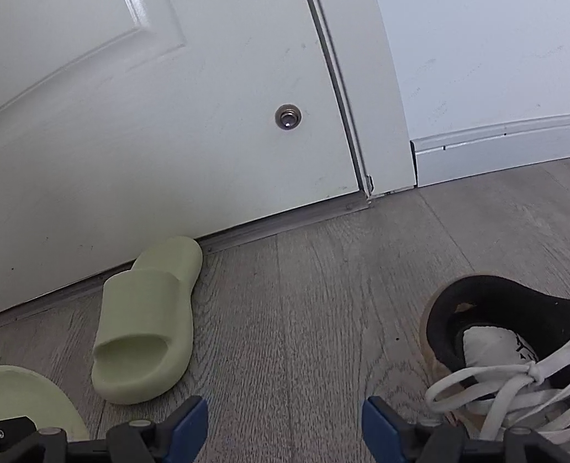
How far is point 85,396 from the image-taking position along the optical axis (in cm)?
38.9

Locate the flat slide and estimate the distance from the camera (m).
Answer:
(145, 332), 0.367 m

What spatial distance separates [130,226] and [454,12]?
514 millimetres

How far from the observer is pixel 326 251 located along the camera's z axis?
0.483 meters

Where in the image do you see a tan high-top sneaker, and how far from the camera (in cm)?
[523,371], 16.5 cm

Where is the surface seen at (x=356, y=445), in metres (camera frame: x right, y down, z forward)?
(0.052, 0.152, 0.264)

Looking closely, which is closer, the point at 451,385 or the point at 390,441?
the point at 390,441

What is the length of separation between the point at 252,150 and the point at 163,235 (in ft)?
0.578

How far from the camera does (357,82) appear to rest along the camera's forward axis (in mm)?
470

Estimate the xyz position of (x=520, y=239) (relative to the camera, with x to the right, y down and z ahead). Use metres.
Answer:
(0.254, 0.000, 0.396)

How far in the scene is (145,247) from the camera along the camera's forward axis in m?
0.576

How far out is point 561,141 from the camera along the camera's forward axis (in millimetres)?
496

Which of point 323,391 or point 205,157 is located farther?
point 205,157

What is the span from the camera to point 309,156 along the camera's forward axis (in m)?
0.522

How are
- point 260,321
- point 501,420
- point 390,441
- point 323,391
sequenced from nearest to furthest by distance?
1. point 390,441
2. point 501,420
3. point 323,391
4. point 260,321

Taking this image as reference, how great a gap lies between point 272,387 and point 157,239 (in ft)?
1.031

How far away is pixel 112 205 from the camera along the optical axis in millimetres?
537

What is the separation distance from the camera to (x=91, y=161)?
50.3 cm

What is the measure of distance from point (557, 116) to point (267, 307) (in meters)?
0.489
